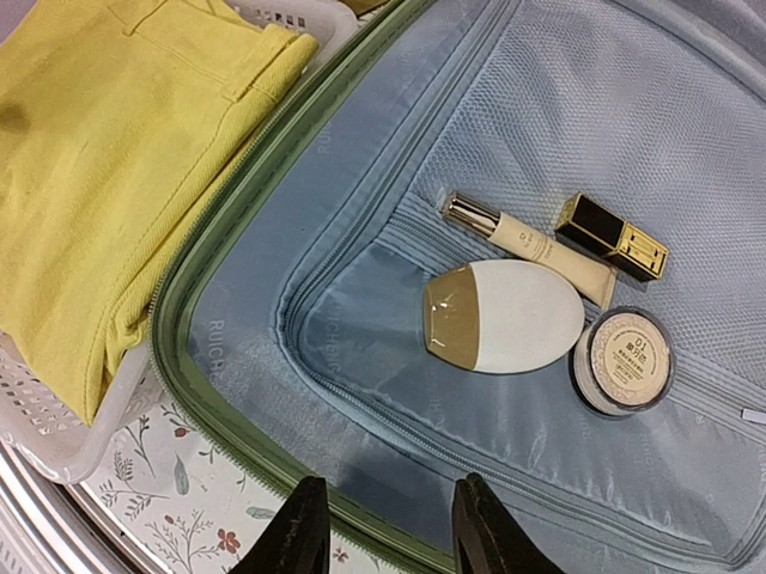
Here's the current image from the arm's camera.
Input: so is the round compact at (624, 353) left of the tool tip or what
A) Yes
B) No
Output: B)
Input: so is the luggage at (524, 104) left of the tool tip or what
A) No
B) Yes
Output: A)
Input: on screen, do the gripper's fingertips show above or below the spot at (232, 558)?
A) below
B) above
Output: B)
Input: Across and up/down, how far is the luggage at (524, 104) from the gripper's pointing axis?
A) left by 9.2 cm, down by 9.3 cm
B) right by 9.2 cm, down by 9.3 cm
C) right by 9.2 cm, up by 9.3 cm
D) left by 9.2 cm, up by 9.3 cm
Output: C)
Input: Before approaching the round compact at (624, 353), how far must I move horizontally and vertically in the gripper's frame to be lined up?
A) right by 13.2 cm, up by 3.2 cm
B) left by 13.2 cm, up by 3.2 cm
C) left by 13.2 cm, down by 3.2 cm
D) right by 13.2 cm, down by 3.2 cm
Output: D)
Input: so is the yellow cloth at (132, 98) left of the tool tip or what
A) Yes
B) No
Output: A)
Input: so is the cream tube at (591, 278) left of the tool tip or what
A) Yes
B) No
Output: B)
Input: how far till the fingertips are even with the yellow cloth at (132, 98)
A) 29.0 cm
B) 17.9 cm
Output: B)
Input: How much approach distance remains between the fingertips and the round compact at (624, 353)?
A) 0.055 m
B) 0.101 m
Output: B)
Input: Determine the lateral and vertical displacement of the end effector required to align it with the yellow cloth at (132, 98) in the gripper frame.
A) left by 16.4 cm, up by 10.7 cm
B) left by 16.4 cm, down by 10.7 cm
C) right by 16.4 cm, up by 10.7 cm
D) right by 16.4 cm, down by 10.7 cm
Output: A)
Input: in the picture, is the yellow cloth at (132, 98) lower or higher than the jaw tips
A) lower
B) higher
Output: B)
